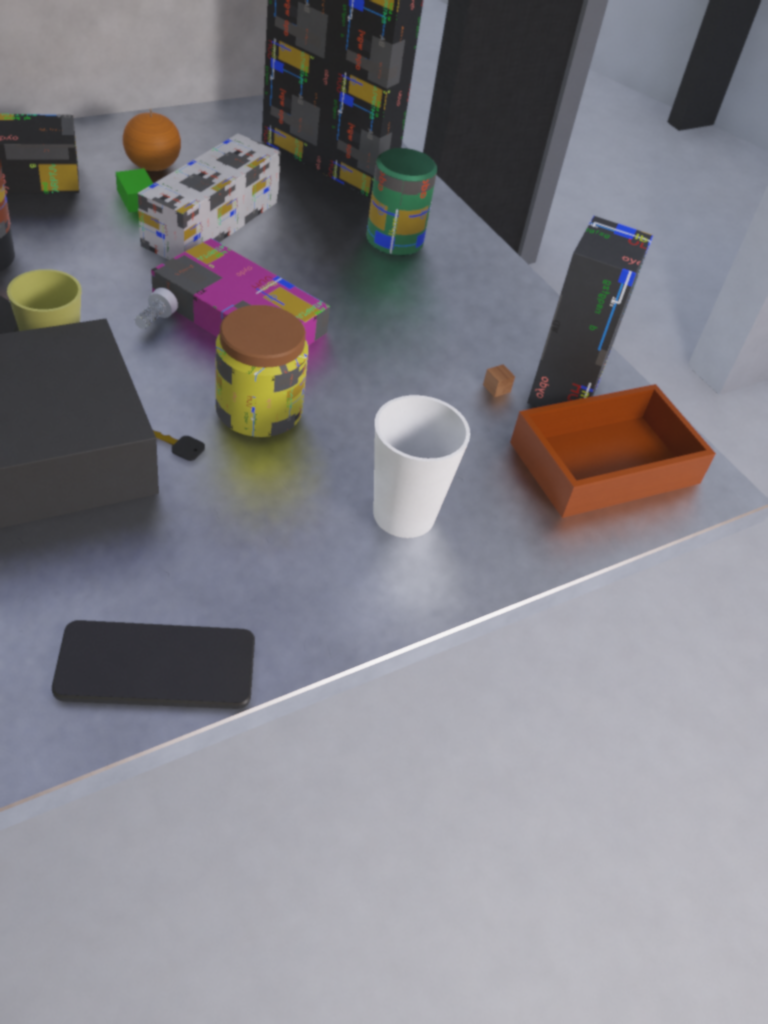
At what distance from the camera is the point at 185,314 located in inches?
44.54

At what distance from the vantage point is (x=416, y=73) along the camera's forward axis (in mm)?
3226

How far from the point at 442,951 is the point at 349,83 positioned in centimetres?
114.8

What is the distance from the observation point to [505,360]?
3.800 ft

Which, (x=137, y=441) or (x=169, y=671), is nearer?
(x=169, y=671)

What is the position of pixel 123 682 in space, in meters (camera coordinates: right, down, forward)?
(-0.206, 0.135, 0.801)

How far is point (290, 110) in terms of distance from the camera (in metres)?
1.362

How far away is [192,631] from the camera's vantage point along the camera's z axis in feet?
2.763

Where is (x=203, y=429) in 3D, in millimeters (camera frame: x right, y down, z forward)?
(-181, -83, 1018)

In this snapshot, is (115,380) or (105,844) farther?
(105,844)

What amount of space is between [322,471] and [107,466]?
0.690 ft

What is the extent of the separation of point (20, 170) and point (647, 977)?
1.335 m

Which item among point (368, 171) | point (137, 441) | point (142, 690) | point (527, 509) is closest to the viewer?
point (142, 690)

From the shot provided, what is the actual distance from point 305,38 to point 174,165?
23.7cm

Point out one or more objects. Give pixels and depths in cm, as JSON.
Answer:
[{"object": "block", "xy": [131, 186], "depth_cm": 125.7}]

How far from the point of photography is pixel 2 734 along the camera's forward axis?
2.516 ft

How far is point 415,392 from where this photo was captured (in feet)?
3.607

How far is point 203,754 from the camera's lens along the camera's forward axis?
5.018ft
